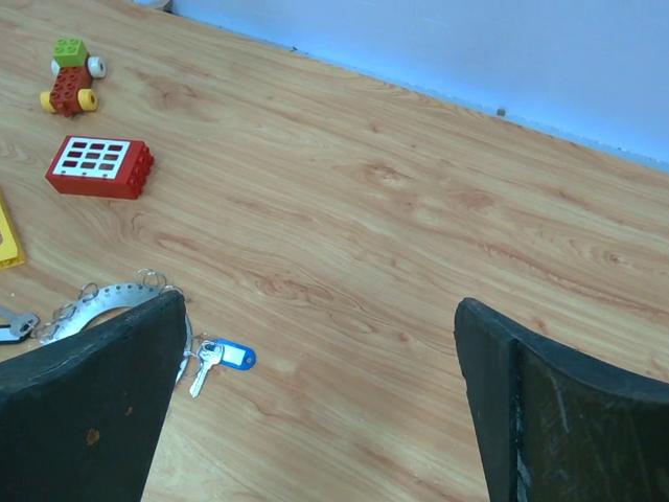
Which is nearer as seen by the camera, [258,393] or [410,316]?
[258,393]

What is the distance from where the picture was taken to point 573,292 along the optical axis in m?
0.467

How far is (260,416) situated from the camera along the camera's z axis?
0.407 meters

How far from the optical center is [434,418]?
1.333 feet

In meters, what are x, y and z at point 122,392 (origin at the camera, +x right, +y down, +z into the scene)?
(-0.050, 0.033, 0.105)

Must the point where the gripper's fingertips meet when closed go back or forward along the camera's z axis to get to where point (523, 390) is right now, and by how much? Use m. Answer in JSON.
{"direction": "back", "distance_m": 0.056}

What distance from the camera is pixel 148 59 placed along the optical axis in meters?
0.649

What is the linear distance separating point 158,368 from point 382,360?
33.0 centimetres

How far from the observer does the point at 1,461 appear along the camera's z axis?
0.068 metres

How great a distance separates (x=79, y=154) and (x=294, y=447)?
15.89 inches

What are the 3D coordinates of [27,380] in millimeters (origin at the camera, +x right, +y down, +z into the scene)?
(-54, 23, 78)

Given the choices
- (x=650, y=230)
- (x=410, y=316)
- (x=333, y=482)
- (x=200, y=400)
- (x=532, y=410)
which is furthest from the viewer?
(x=650, y=230)

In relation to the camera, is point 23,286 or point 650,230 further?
point 650,230

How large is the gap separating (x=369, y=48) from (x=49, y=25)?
19.61 inches

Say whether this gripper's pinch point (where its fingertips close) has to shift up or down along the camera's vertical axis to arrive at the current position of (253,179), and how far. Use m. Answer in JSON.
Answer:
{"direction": "up", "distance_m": 0.103}

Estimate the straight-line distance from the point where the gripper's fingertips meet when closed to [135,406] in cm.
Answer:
6.2

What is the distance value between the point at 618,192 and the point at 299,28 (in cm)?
48.0

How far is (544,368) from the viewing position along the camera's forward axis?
0.277ft

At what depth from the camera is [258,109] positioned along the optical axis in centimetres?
59.8

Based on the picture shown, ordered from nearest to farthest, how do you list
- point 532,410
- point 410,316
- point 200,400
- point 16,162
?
1. point 532,410
2. point 200,400
3. point 410,316
4. point 16,162

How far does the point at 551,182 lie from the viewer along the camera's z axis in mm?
539

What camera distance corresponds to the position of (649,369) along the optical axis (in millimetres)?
427

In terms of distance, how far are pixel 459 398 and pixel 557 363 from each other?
356 mm

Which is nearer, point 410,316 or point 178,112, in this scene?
point 410,316

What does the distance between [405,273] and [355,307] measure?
66 mm

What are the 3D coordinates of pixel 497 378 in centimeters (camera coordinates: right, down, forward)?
(3.9, 3.1, 10.8)

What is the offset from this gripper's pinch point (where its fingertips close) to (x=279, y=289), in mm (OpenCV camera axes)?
(-52, 23, 320)
